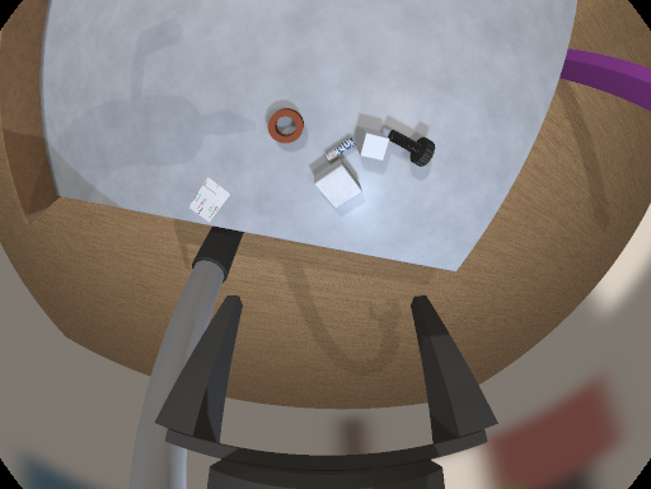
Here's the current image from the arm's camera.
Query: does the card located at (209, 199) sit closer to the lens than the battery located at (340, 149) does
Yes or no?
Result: No
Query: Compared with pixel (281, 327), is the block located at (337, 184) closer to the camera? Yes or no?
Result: Yes
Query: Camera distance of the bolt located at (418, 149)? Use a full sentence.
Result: The distance between the lens and the bolt located at (418, 149) is 34.1 cm.
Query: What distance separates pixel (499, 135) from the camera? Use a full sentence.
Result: The camera sees pixel (499, 135) at a depth of 34.1 cm.
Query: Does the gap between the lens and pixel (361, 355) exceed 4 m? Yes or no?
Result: No
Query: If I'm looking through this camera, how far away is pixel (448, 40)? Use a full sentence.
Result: From the lens, pixel (448, 40) is about 24.6 cm away.
